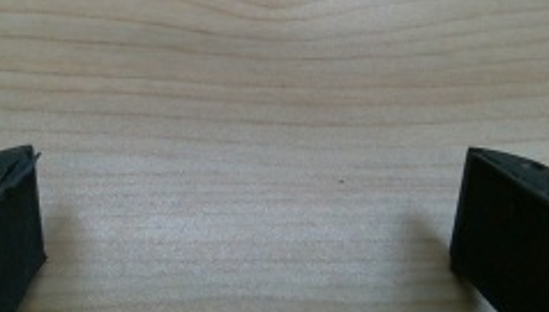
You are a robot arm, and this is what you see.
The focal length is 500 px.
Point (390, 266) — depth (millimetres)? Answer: About 103 millimetres from the camera.
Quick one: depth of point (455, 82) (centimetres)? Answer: Its depth is about 13 centimetres.
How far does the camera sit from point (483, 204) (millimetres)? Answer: 86 millimetres.
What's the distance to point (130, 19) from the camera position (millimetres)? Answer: It's about 122 millimetres away.
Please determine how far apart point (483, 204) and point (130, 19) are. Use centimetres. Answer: About 9 centimetres, straight-line.
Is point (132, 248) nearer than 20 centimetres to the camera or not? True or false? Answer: True.
